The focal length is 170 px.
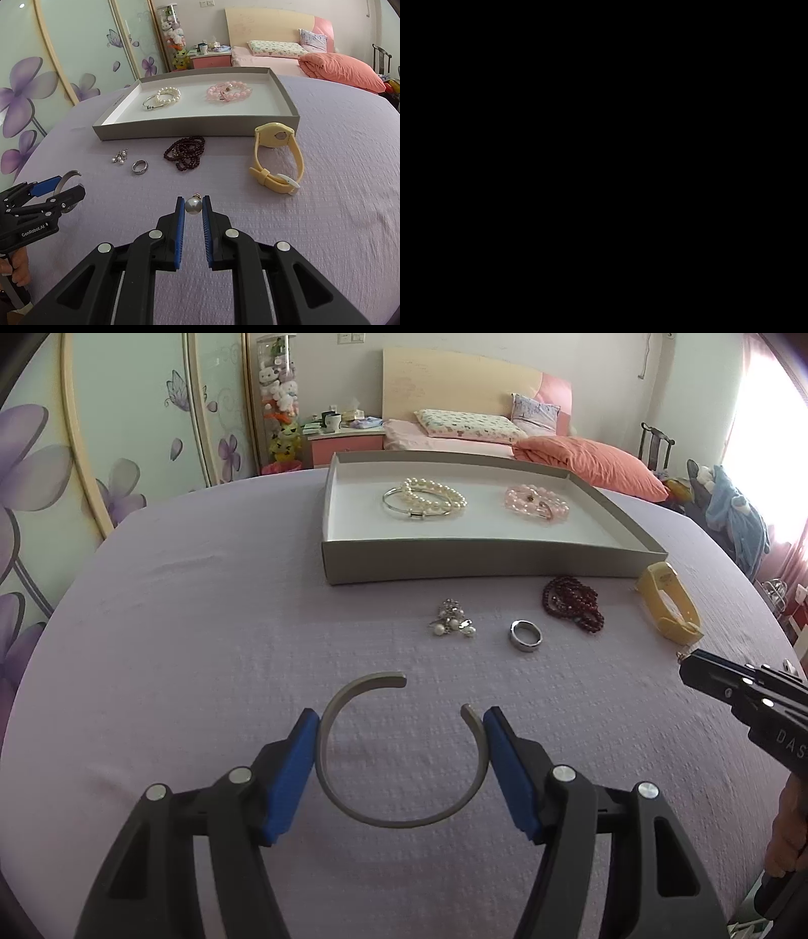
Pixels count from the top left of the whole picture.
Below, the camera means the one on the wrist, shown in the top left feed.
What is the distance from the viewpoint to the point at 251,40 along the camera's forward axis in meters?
1.52

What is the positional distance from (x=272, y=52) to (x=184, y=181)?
1.77 meters

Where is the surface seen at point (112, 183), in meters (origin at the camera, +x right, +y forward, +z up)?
(-0.115, 0.199, -0.028)

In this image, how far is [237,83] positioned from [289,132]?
0.640 feet

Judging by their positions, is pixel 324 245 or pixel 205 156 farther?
pixel 205 156

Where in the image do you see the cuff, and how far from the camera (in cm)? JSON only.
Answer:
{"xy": [67, 177], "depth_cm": 18.3}

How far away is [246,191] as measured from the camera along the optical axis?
0.542ft

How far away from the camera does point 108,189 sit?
0.19 meters

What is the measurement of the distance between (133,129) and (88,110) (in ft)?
1.00

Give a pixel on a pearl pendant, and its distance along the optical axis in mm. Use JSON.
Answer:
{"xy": [193, 205], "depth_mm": 119}

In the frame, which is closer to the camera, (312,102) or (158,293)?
(158,293)

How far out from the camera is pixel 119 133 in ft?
0.81

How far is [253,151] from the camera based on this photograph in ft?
0.66

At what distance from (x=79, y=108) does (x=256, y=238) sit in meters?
0.62

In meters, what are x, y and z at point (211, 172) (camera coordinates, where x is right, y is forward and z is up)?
(0.013, 0.188, -0.011)

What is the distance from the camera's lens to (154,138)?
24.6 cm

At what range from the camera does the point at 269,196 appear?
15.6cm

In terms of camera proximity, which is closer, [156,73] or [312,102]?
[312,102]

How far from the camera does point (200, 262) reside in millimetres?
125
